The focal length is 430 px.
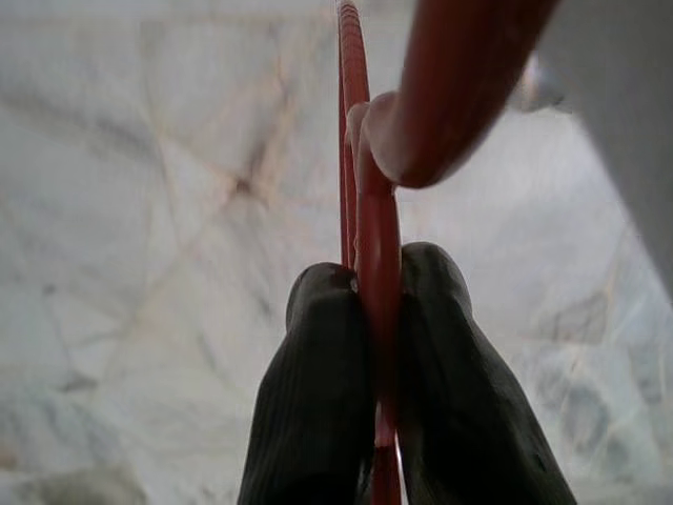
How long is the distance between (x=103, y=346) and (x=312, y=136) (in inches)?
24.72

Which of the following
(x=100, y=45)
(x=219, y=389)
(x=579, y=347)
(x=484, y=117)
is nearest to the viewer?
(x=484, y=117)

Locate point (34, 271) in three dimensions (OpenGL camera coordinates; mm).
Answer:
(-593, -40, -808)

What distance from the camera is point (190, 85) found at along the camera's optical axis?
58.9cm

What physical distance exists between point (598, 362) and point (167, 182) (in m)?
0.773

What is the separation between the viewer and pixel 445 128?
6.9cm

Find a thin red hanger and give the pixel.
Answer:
(379,225)

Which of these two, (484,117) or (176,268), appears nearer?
(484,117)

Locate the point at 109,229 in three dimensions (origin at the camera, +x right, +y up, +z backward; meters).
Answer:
(-0.415, 0.038, -0.752)

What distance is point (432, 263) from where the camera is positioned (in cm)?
7.9

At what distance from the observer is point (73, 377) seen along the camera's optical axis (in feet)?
3.005

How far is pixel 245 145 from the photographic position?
0.616 metres

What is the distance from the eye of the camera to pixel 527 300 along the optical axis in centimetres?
67.1

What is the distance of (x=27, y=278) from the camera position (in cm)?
81.6

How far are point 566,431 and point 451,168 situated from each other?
896 millimetres

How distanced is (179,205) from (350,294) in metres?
0.681

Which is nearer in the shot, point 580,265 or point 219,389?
point 580,265

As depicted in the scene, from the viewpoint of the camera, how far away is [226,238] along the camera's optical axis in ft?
2.311
